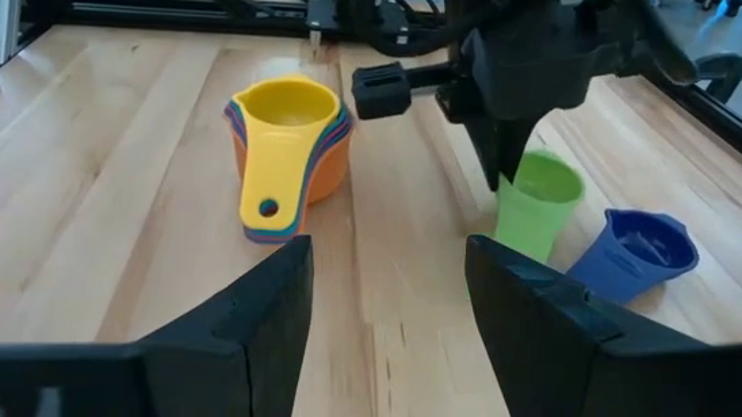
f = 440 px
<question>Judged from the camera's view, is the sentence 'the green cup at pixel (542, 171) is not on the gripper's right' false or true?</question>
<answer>False</answer>
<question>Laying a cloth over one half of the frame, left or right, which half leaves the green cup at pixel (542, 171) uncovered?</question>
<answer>Left</answer>
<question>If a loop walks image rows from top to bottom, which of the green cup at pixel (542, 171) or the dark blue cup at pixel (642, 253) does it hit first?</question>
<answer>The green cup</answer>
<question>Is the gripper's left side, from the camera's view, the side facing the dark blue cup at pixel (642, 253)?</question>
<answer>No</answer>
